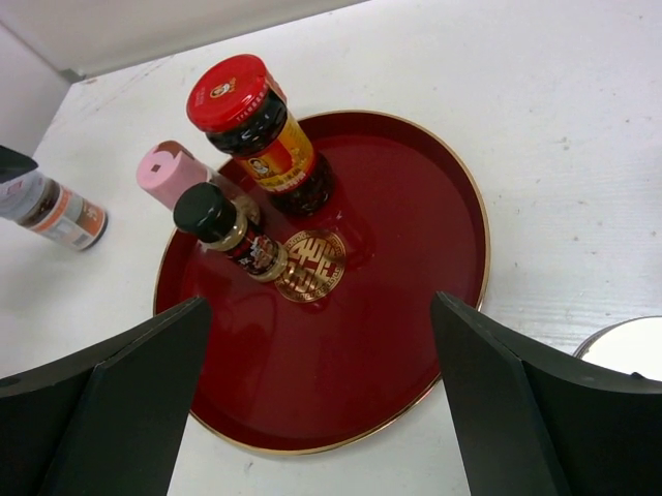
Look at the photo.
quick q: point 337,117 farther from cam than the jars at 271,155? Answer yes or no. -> yes
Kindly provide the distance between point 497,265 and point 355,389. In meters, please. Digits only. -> 0.138
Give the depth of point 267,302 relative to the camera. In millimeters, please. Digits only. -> 358
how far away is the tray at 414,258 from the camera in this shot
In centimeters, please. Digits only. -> 32.2
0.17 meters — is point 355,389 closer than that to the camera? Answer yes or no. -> no
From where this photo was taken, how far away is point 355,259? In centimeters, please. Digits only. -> 34.3
